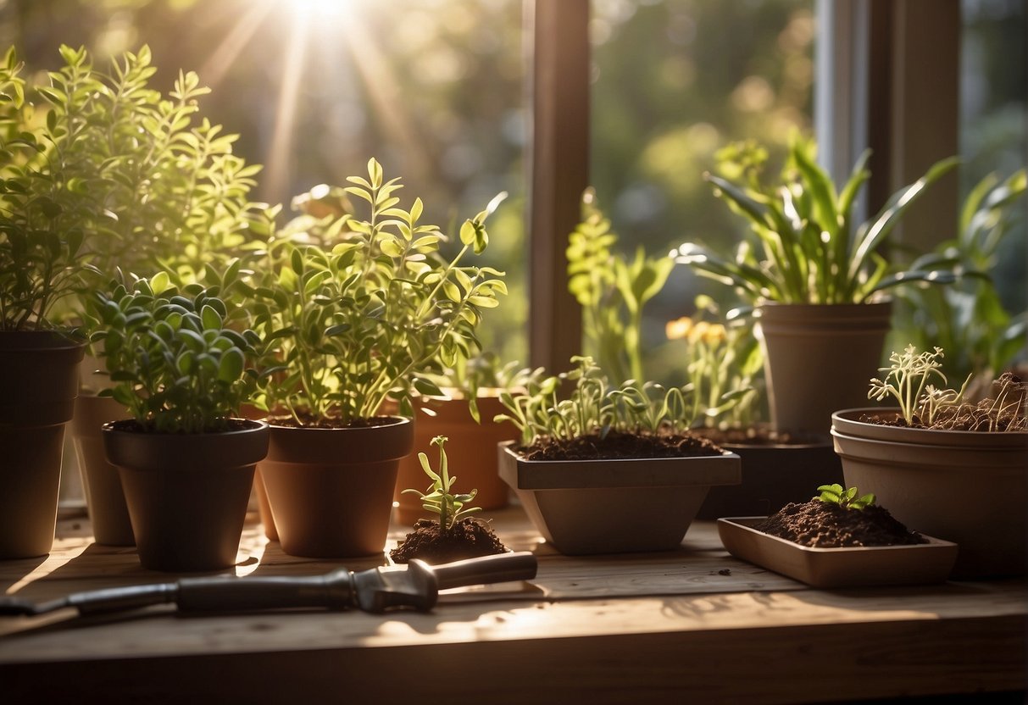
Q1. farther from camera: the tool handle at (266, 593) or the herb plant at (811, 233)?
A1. herb plant

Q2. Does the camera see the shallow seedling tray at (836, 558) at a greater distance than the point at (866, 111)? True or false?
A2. false

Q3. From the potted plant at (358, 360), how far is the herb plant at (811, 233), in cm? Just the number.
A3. 46.3

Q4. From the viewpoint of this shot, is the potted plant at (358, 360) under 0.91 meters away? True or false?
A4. false

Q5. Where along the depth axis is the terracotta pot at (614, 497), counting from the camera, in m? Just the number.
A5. 1.180

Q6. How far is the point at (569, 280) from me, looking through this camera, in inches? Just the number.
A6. 58.7

